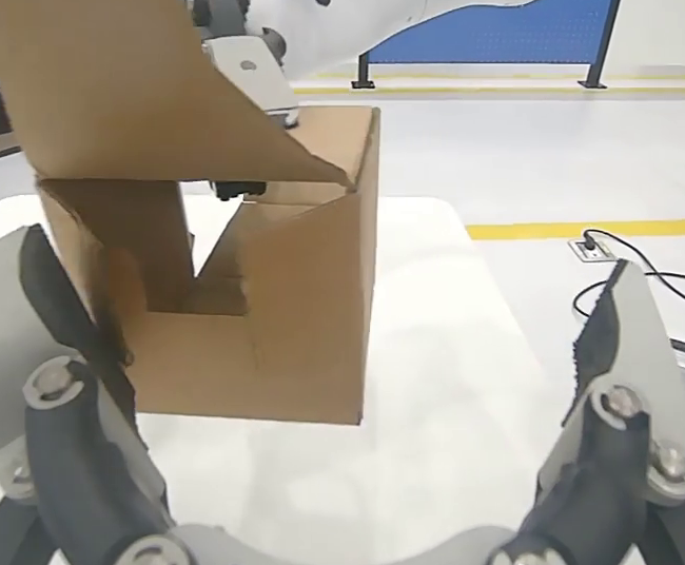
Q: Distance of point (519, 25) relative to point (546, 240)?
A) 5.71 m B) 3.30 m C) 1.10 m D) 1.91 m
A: D
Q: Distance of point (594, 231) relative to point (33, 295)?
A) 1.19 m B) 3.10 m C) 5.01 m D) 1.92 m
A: D
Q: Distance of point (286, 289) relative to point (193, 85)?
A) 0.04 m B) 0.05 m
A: B
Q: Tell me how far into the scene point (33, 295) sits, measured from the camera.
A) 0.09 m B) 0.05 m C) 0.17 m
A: A
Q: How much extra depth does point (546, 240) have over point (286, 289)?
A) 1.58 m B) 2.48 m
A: A
